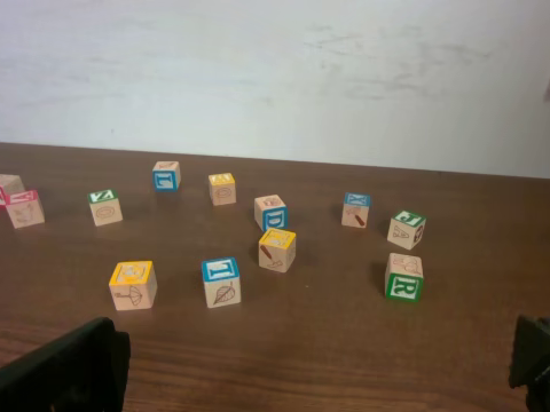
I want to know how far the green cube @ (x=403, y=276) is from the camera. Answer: approximately 333 millimeters
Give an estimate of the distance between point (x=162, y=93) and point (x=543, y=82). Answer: approximately 584 millimeters
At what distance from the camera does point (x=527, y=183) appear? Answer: approximately 571 millimeters
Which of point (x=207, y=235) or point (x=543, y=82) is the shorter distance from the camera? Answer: point (x=207, y=235)
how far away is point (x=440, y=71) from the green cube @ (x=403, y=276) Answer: approximately 356 millimeters
